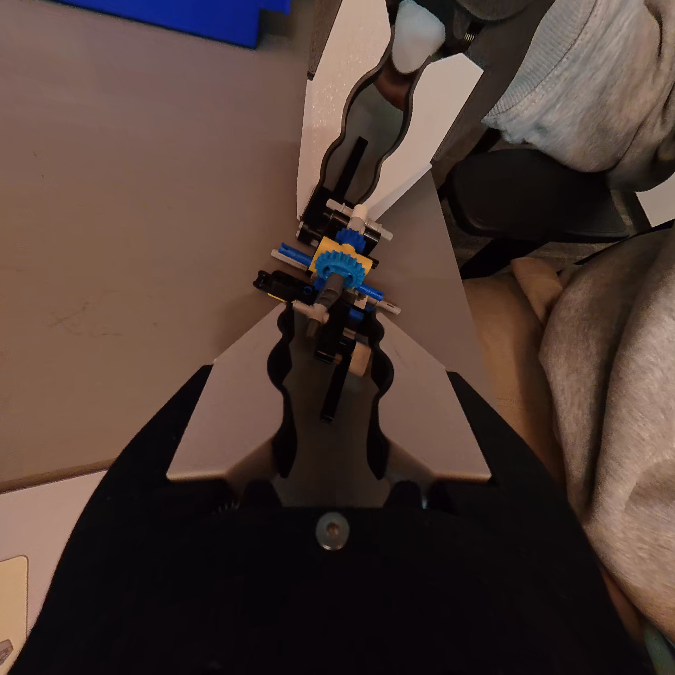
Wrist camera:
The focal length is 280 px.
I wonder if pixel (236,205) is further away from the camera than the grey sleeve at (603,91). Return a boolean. false
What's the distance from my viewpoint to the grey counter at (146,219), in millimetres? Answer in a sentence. The camera is separated from the grey counter at (146,219) by 152 millimetres.
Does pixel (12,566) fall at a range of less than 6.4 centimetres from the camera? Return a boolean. false
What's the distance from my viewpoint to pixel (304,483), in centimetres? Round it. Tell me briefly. The distance between the lens and pixel (304,483) is 14 centimetres.
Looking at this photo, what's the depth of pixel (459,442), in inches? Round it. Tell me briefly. Pixel (459,442) sits 3 inches from the camera.
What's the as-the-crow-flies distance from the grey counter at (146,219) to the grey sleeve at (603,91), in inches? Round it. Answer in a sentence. As the crow flies, the grey counter at (146,219) to the grey sleeve at (603,91) is 13 inches.
